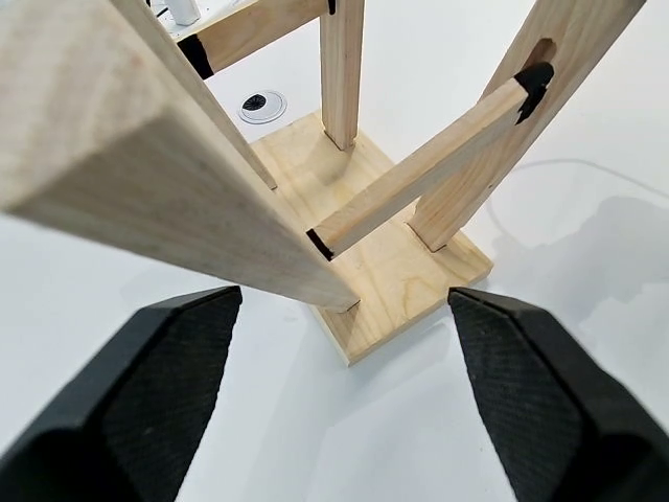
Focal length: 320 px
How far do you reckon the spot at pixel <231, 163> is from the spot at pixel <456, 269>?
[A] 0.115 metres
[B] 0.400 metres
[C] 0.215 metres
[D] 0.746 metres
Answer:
C
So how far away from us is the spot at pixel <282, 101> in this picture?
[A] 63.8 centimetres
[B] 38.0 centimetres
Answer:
B
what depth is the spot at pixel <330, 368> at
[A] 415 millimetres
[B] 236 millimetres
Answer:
B
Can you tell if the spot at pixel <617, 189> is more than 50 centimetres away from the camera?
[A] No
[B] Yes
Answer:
A
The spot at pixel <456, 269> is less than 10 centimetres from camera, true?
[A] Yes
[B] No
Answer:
B
